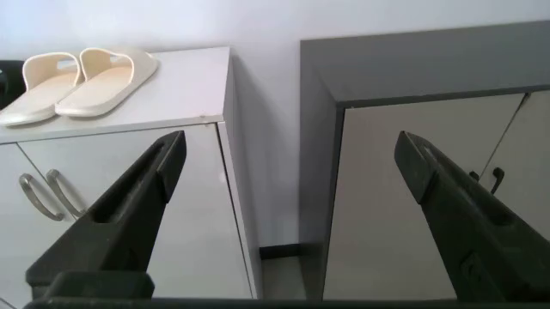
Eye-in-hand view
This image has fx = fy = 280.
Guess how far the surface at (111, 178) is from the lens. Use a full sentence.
The camera is separated from the surface at (111, 178) by 406 millimeters.
